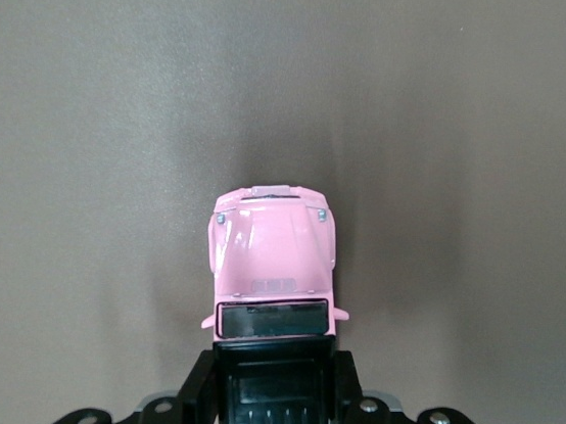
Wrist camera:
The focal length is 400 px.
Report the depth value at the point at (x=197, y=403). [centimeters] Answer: 12.3cm
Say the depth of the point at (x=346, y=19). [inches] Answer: 6.5in
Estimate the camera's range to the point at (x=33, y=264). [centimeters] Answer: 17.4cm
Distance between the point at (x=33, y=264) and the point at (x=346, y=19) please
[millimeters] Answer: 169mm
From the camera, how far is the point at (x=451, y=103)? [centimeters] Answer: 17.1cm
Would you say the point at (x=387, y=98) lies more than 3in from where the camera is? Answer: yes
